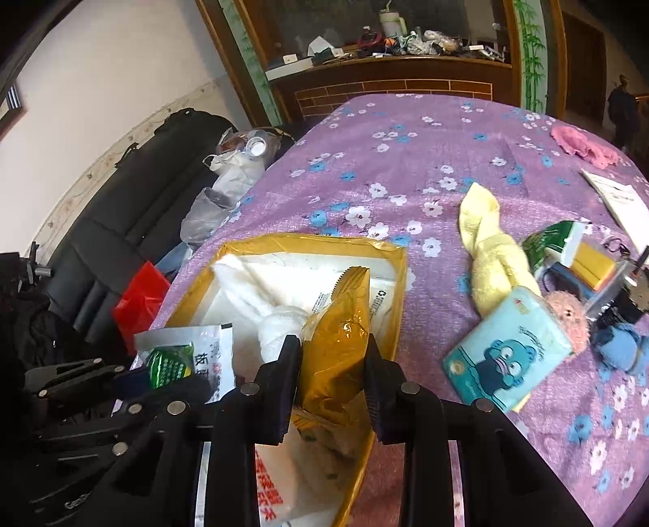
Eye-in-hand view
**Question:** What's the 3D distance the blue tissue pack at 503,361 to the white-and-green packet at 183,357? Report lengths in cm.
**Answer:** approx. 18.6 cm

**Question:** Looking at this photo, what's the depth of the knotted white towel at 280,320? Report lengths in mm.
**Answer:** approx. 152 mm

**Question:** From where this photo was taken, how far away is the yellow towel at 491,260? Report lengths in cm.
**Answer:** approx. 14.8 cm

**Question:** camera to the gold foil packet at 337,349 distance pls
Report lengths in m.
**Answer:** approx. 0.102 m

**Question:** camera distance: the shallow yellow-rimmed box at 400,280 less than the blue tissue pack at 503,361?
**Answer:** no

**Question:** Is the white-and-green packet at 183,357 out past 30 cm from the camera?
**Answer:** no

